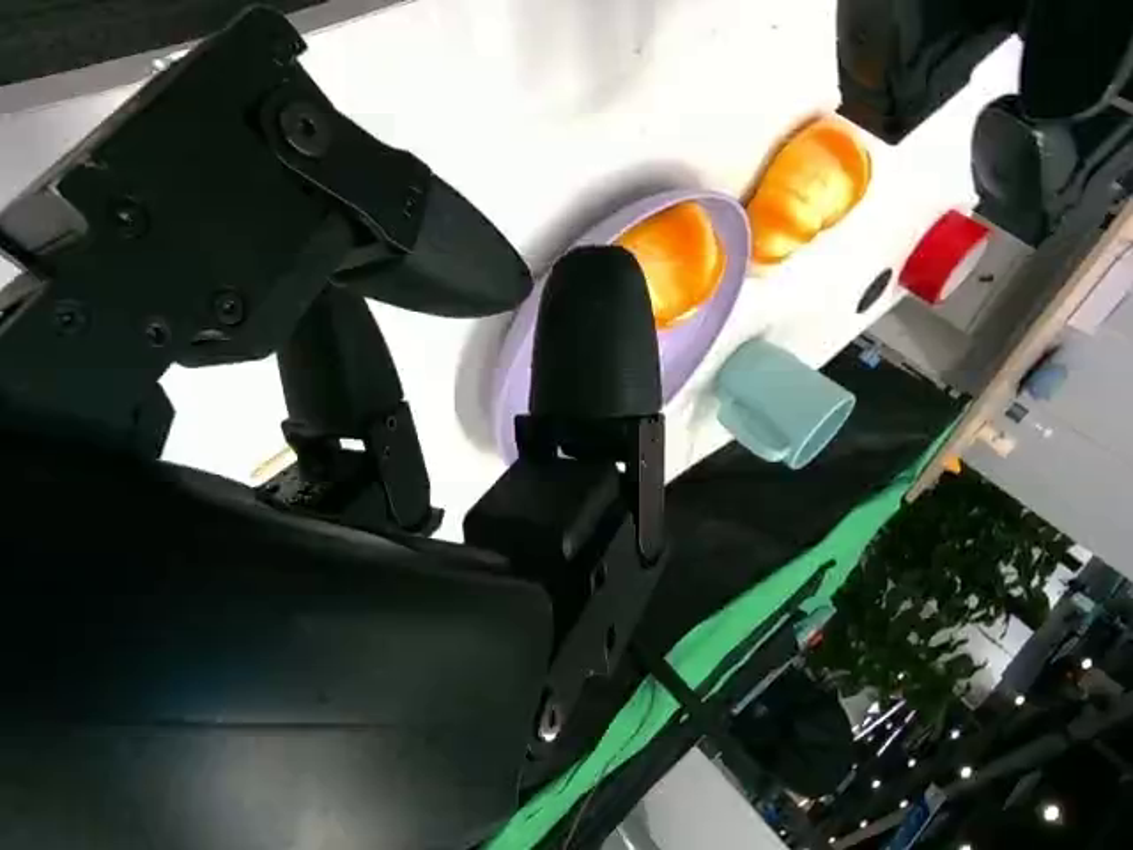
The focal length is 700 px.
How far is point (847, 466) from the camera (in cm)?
112.2
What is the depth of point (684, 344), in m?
0.474
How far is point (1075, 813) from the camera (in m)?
3.818
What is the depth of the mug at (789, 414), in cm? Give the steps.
Actual span ≈ 11.6 cm
Edges: (720, 368), (829, 441)
Apparent span = √((829 - 720)² + (441 - 368)²) = 131 px
Depth = focal length · actual span / apparent span = 700 · 11.6 / 131 = 62.0 cm
